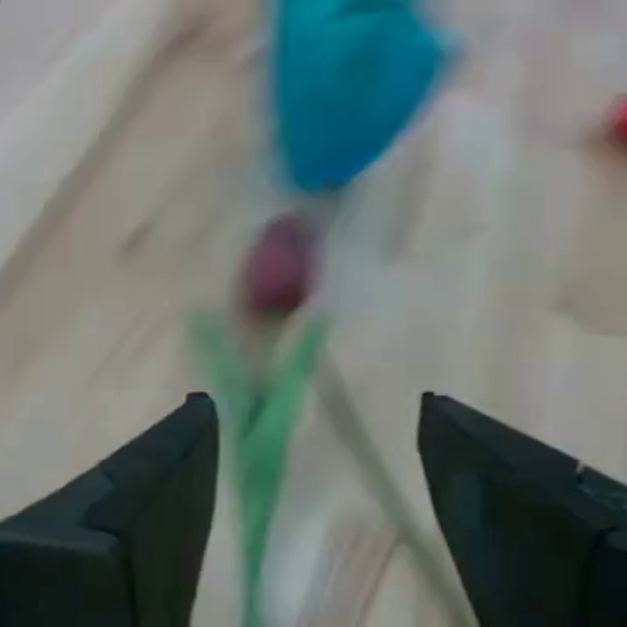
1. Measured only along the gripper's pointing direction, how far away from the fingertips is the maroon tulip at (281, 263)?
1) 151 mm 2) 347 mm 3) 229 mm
1)
